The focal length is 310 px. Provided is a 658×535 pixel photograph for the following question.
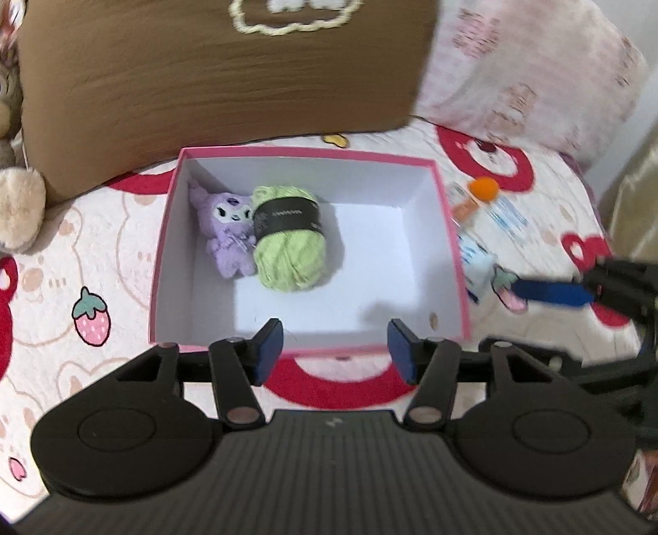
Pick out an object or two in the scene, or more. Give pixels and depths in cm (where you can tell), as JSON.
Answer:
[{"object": "green yarn ball", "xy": [289, 241], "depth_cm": 31.6}, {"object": "purple plush", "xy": [226, 229], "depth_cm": 33.8}, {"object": "printed bedspread", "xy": [50, 263]}, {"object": "pink box", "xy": [450, 229], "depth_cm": 31.1}]

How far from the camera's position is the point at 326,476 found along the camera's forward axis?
0.150 ft

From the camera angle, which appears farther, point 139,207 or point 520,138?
point 520,138

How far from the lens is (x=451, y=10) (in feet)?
1.011

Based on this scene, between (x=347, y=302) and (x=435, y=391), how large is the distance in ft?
1.000

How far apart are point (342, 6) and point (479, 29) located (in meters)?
0.216

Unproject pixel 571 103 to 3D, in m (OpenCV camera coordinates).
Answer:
(0.504, -0.333, 0.424)

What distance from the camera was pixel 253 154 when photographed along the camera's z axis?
31.2 cm

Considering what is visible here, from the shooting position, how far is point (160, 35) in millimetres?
245

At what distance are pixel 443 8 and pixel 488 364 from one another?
482mm

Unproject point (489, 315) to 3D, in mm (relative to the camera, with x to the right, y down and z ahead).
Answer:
(230, 71, 400)

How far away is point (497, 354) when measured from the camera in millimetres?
84

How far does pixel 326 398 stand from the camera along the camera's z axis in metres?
0.327

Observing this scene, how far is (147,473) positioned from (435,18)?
53.1cm

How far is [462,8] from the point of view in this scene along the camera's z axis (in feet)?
0.981

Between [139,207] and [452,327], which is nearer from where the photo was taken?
[452,327]

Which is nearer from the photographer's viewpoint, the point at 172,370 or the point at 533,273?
the point at 172,370

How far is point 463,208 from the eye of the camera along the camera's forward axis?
400 mm
